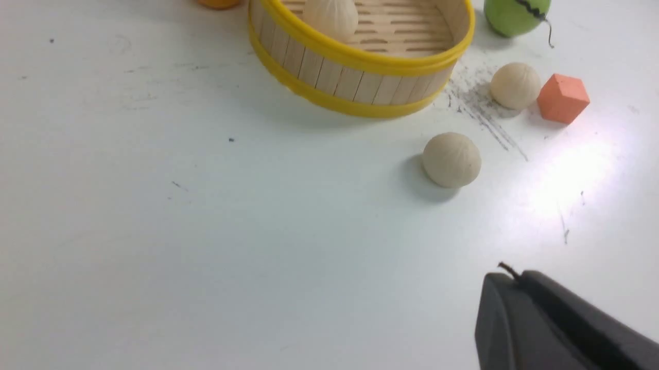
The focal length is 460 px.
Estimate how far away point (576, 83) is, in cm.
51.0
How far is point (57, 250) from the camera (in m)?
0.31
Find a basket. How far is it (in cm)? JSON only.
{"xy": [376, 76], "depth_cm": 40.8}
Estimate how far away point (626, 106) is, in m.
0.57
